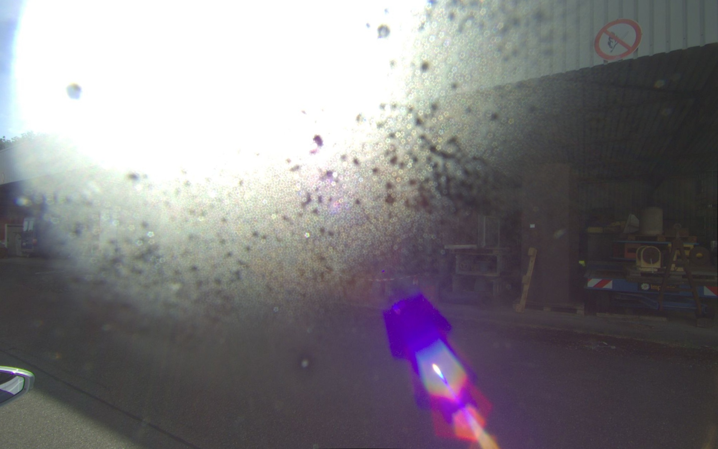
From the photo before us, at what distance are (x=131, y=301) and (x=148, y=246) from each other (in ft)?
16.6

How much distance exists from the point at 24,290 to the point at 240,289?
17.8 feet

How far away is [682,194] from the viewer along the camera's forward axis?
52.3 feet

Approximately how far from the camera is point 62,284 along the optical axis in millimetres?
10270

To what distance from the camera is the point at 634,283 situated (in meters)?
6.04

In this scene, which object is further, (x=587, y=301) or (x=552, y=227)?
(x=587, y=301)

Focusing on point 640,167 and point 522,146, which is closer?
point 522,146

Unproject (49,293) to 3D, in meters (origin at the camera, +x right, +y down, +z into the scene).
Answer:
(-7.38, 1.43, 8.75)

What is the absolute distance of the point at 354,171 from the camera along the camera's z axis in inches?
764

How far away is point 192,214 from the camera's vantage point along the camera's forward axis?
48.5 feet

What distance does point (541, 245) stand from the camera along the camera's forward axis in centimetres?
687

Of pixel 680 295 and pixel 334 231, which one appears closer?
pixel 680 295

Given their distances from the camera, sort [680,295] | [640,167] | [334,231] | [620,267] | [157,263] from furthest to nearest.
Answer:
[334,231], [640,167], [157,263], [620,267], [680,295]

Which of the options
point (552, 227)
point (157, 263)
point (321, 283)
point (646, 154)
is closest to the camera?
point (552, 227)

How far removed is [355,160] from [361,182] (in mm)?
3806

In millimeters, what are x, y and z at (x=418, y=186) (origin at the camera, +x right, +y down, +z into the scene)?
(3494, -2536, 21769)

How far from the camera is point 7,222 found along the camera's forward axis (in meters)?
24.3

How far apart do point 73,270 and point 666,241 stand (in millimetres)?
18751

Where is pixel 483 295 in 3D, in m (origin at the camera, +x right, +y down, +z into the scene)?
(2.35, 1.16, 6.94)

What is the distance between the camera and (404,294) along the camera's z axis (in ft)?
26.9

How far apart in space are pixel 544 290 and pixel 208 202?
13280mm

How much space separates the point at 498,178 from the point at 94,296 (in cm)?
1734

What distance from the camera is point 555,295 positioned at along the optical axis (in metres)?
6.77
